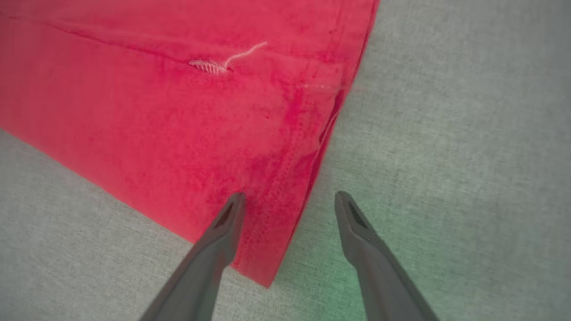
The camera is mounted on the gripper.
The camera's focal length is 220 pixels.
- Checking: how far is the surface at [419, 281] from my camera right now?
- 12 centimeters
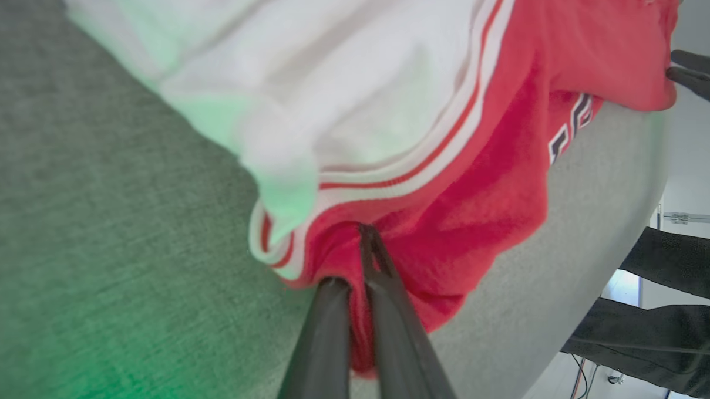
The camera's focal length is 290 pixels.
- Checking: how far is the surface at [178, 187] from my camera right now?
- 8 centimeters
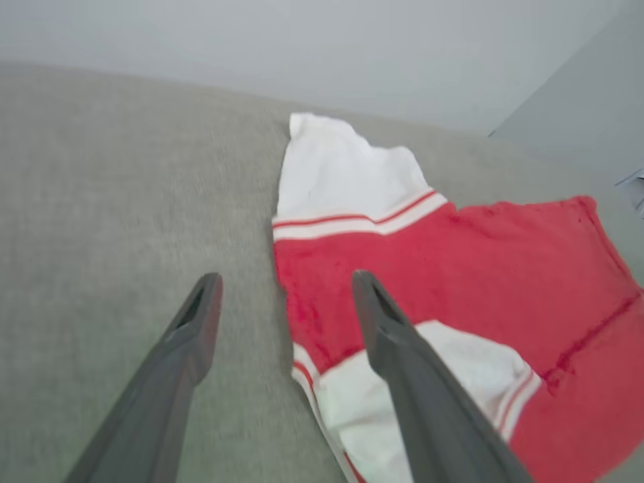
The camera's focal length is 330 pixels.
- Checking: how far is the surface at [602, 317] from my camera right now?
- 37 centimeters
